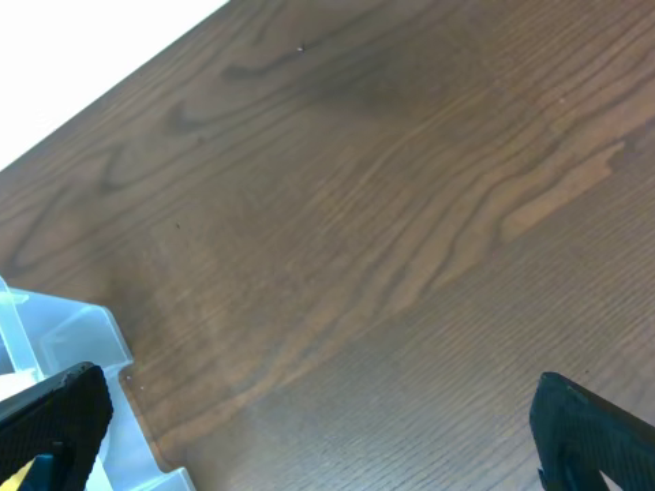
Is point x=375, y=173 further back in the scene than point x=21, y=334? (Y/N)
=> Y
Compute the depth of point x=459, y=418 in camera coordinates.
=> It's 0.346 m away.
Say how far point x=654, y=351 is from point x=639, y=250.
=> Estimated: 0.075 m.
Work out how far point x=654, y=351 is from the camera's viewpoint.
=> Around 0.330 m.
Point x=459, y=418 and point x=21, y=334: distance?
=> About 0.316 m, straight-line.
